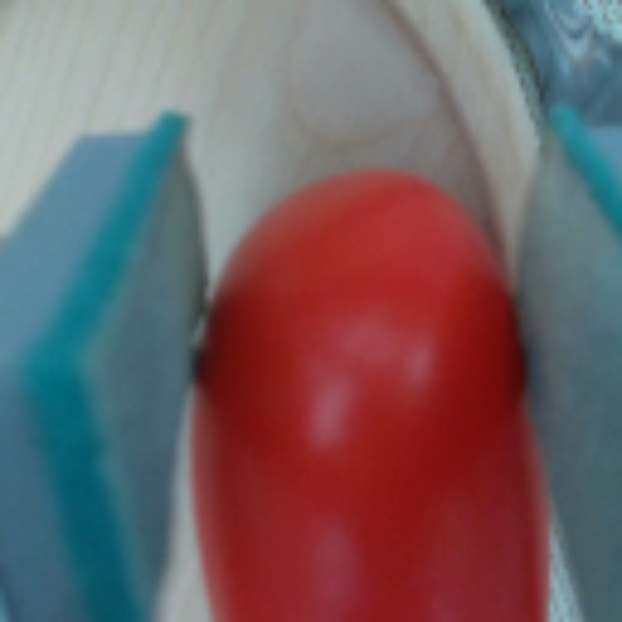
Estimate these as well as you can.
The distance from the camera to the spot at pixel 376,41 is 8.9 centimetres.
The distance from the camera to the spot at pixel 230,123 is 9.5 centimetres.
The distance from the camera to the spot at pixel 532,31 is 8.8 centimetres.
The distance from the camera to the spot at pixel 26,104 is 9.6 centimetres.
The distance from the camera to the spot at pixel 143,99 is 9.5 centimetres.
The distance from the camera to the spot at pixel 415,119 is 9.2 centimetres.
